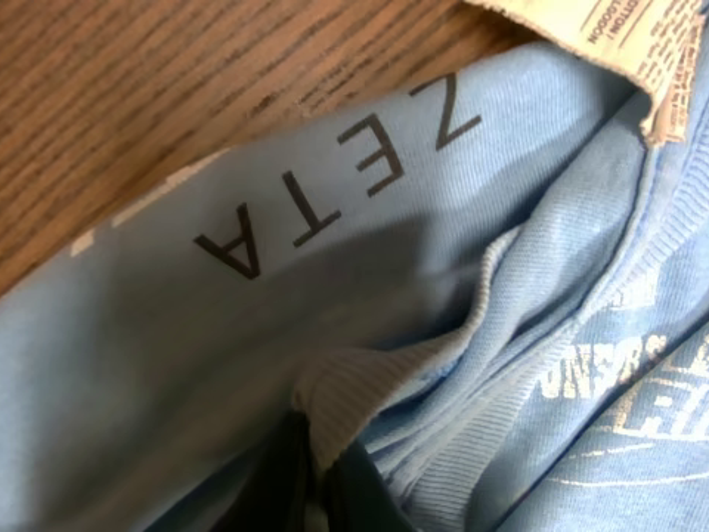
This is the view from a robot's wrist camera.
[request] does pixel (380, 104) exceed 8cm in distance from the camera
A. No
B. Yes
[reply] B
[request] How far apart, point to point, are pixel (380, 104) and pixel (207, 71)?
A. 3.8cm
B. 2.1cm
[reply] A
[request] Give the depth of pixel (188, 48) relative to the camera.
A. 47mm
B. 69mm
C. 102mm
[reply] C
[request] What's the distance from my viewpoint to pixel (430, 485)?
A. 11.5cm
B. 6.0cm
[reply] A
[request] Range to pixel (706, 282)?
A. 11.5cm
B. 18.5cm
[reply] A
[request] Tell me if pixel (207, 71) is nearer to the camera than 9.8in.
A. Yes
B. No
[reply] A
